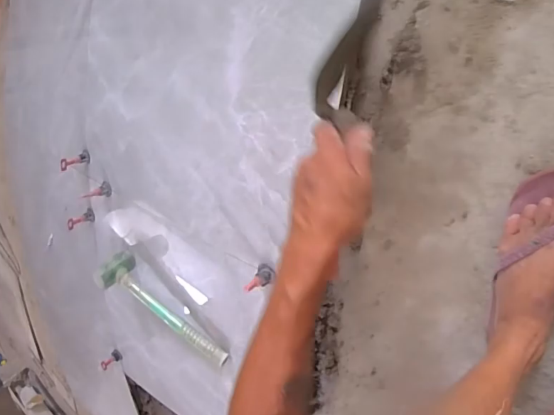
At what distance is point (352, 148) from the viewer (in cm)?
39.8

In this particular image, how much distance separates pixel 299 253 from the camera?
377 millimetres

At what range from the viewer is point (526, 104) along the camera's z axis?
401 mm

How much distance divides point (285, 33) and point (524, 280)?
408 mm

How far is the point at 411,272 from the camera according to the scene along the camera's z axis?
0.555 m

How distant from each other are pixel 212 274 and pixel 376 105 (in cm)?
40.9

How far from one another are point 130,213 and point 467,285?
2.124 feet

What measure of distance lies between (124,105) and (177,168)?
0.526 ft

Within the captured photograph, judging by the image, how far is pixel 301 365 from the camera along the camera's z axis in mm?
354

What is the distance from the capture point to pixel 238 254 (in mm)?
691

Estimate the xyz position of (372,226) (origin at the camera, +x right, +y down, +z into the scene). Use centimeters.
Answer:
(12.7, 2.5, 57.2)

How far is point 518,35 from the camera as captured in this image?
1.259 feet

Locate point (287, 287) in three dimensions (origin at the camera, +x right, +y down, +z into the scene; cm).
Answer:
(0.7, 6.7, 36.9)

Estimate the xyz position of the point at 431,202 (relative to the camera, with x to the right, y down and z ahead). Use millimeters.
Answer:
(187, -6, 507)

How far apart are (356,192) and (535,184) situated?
0.203 m

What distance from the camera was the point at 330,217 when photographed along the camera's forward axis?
37.2 centimetres

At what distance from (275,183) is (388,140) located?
0.165 metres

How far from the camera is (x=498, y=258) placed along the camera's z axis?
1.505 feet
